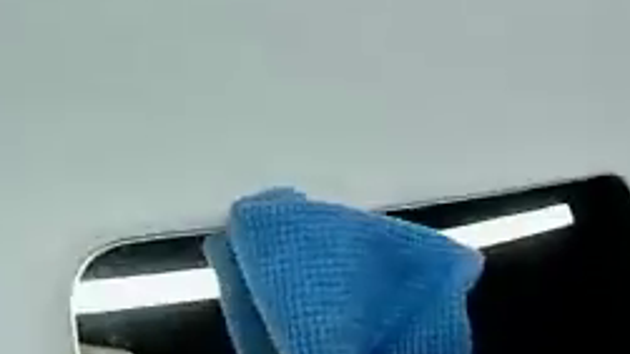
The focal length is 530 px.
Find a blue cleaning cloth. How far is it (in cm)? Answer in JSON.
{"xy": [342, 295], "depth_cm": 12.0}
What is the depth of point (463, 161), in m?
0.193
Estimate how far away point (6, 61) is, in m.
0.141
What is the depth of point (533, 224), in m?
0.191
